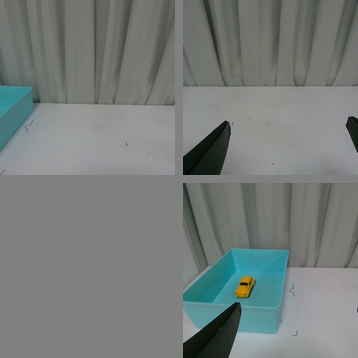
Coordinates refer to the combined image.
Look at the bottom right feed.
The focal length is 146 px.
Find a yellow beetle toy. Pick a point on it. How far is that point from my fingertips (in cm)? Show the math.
Where the fingertips would meet: at (297, 303), depth ≈ 10.2 cm
Yellow beetle toy: at (245, 286), depth ≈ 47.1 cm
Ahead = object depth - fingertip depth = 47.1 - 10.2 = 36.9 cm
Right of the fingertips ≈ -13.4 cm
Down from the fingertips ≈ 2.4 cm
Distance = sqrt(ahead^2 + right^2 + down^2) = sqrt(36.9^2 + (-13.4)^2 + 2.4^2) = 39.3 cm
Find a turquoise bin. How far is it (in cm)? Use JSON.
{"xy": [273, 311], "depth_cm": 31.4}
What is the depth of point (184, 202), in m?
0.506
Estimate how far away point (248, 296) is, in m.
0.486
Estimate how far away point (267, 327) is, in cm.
36.0
